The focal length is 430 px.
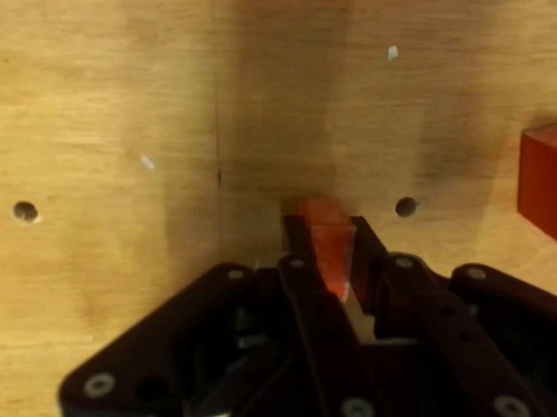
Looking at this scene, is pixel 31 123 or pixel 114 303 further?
pixel 114 303

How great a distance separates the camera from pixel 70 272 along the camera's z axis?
183mm

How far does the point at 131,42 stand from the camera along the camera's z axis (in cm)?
14.7

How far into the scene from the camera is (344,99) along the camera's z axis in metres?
0.16

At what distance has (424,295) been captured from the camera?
4.19 inches

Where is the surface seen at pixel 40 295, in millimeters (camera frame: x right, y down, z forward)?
(-108, 39, 187)

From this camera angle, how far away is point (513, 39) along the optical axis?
162 millimetres

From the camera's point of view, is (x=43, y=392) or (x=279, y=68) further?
(x=43, y=392)

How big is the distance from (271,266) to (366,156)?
68 mm

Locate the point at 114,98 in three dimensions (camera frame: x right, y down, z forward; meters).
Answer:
(-0.061, -0.041, 0.154)

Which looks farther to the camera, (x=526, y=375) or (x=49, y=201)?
(x=49, y=201)

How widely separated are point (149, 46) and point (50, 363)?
0.16m

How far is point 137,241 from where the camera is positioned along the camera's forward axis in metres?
0.18

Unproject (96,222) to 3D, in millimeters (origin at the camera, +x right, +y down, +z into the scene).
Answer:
(-76, 6, 174)

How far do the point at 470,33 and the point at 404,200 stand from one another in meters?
0.07

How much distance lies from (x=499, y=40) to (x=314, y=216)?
0.306 ft

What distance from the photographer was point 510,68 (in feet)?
0.55

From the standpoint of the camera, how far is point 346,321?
94mm

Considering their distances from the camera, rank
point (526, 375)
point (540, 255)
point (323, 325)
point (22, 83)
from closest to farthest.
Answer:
point (323, 325) < point (526, 375) < point (22, 83) < point (540, 255)

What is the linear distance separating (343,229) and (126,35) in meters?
0.10

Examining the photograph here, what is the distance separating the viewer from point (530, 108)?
174 mm

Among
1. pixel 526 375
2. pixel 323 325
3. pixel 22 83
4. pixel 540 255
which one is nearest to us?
pixel 323 325

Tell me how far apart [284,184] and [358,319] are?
0.08 metres
